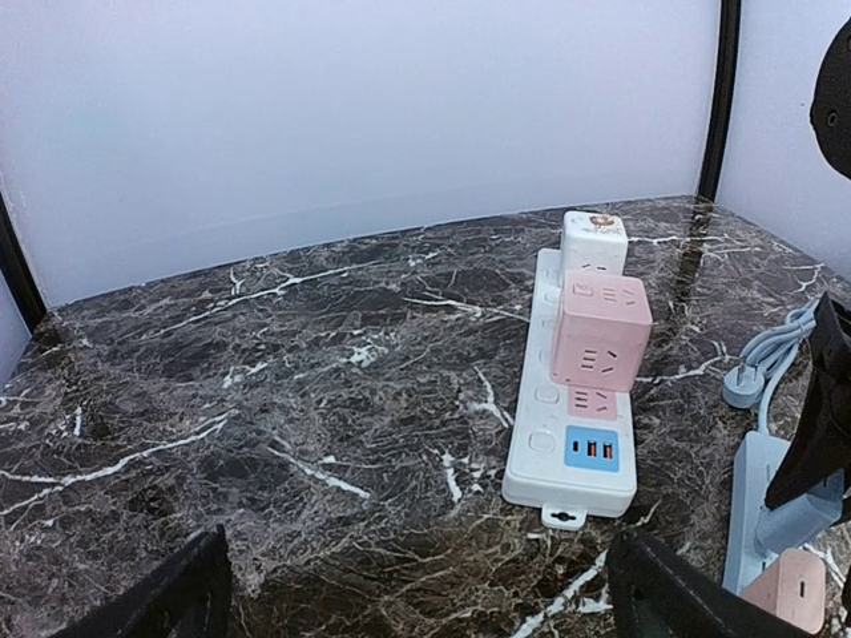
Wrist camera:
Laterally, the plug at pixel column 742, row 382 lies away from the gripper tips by 0.26 meters to the right.
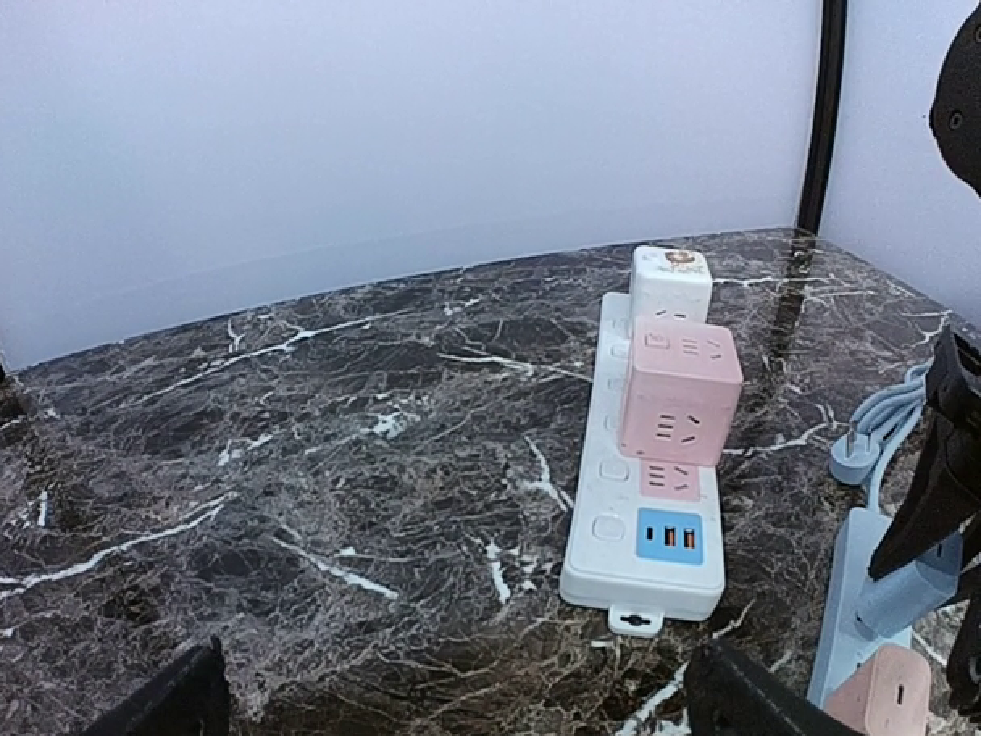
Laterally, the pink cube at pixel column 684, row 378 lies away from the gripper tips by 0.11 meters to the right.
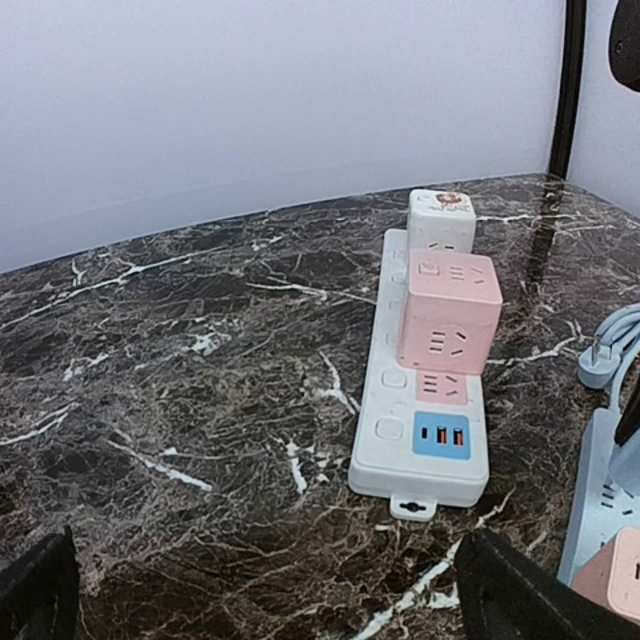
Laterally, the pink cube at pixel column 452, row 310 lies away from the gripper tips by 0.11 meters to the right.
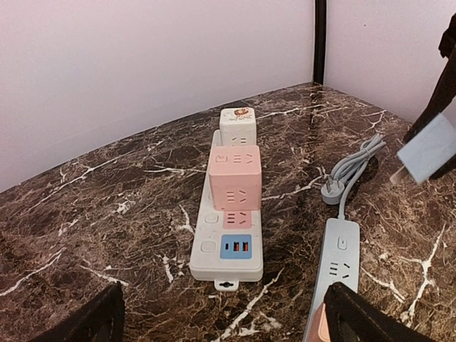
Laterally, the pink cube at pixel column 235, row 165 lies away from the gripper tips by 0.01 meters to the right.
